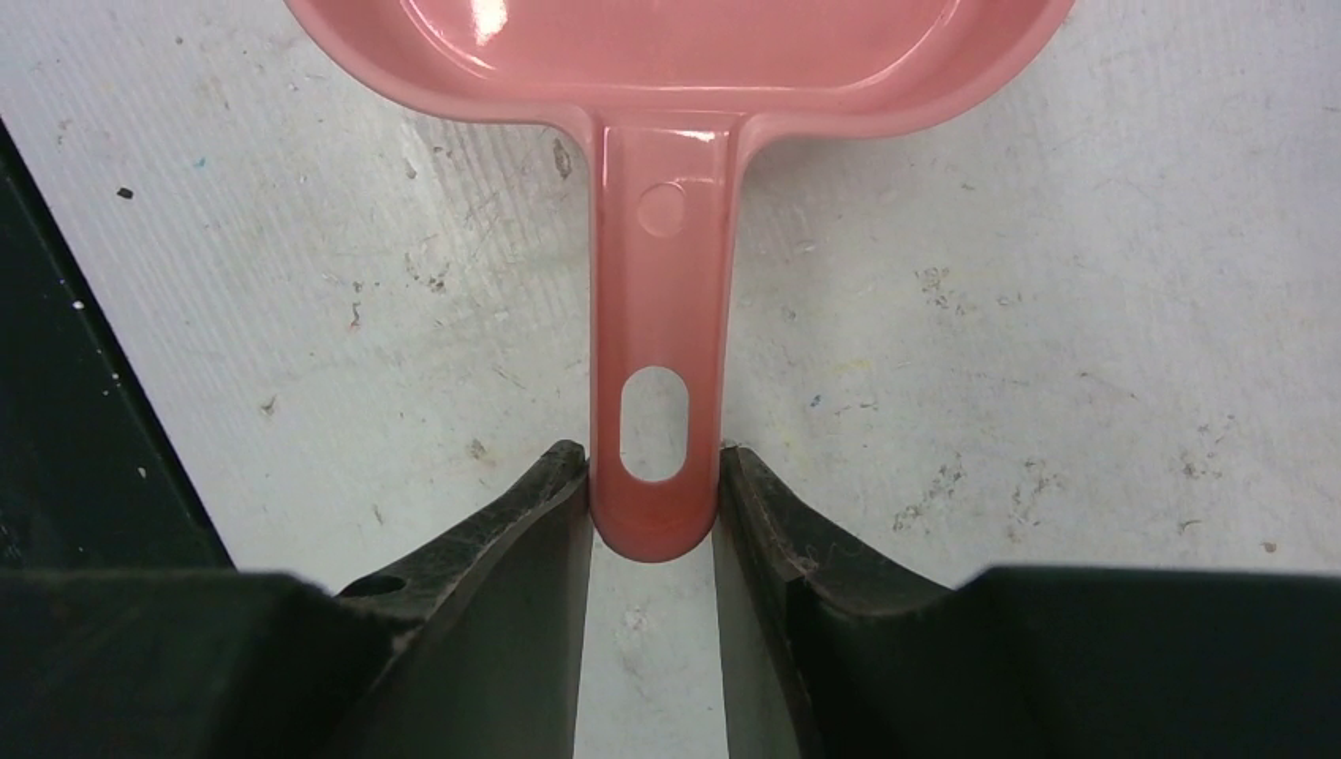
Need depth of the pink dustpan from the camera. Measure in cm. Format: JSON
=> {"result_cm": 13.3}
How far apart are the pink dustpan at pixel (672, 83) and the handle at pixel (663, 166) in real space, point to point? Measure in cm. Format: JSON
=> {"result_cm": 2.8}
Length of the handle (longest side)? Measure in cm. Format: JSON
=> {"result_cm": 8.3}
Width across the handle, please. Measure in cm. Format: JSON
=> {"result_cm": 2.4}
